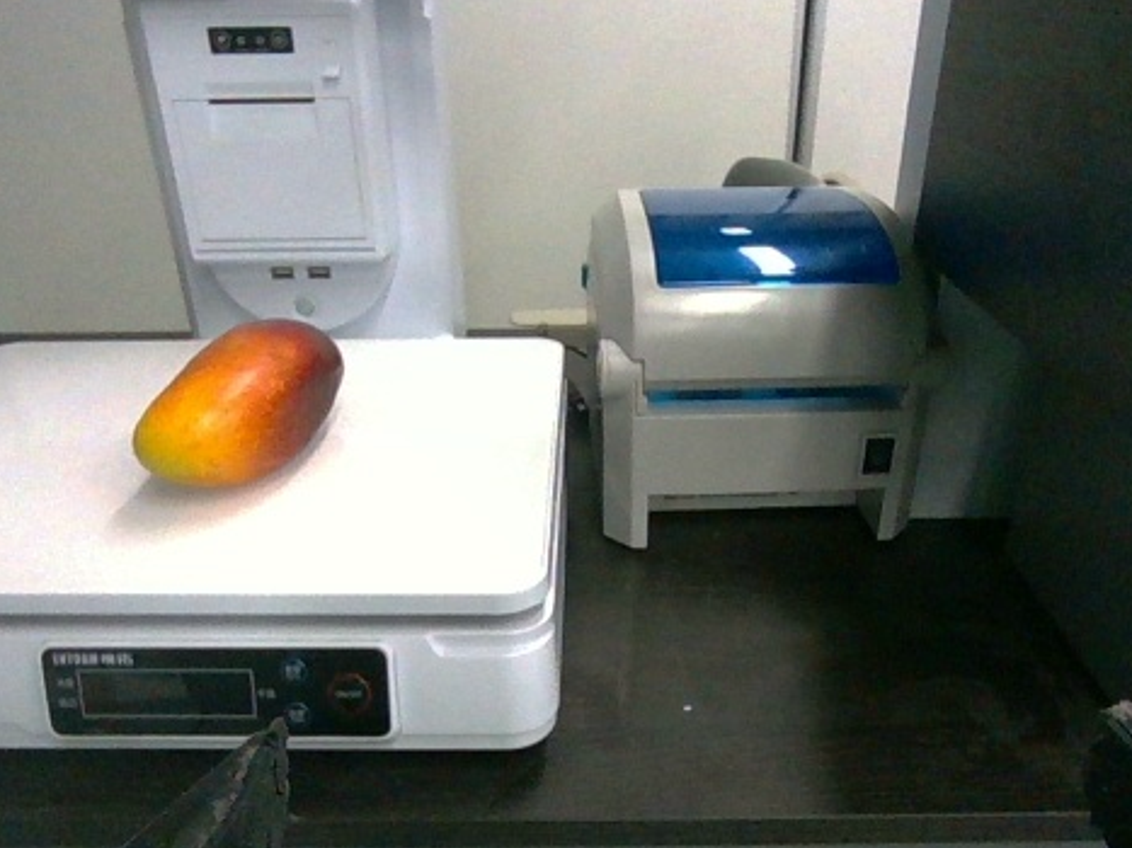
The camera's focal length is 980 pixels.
Input: Can you see whether the mango or the dark panel is farther from the camera?
Output: the mango
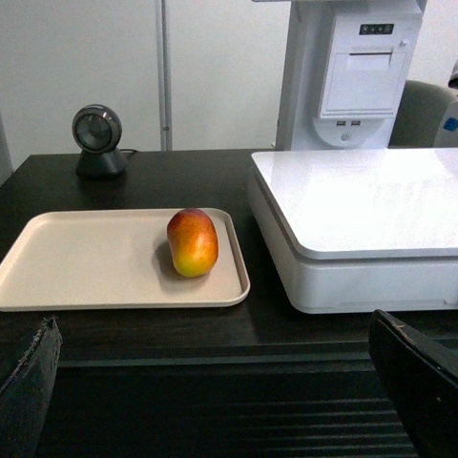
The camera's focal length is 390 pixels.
Input: Can you see whether the mango or the round black scanner is farther from the camera?
Output: the round black scanner
